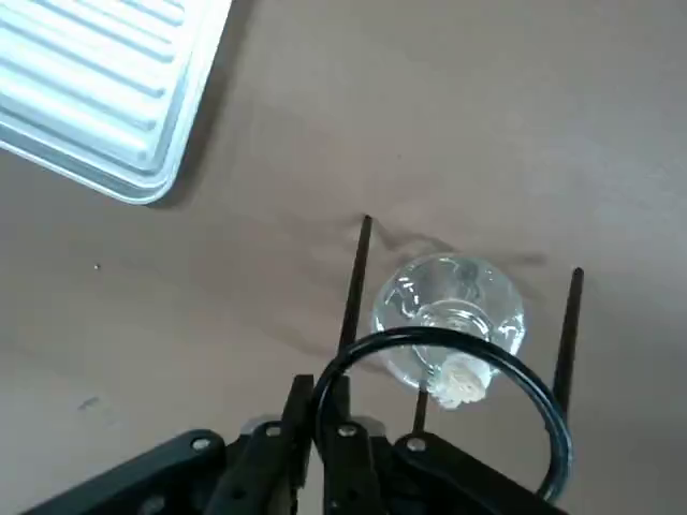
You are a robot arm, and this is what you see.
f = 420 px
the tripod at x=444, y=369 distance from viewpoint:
15.3 centimetres
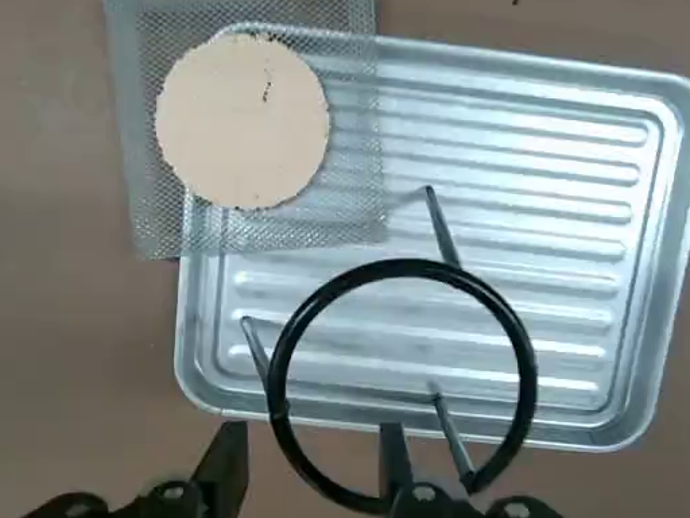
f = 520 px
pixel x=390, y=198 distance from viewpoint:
27.3 centimetres
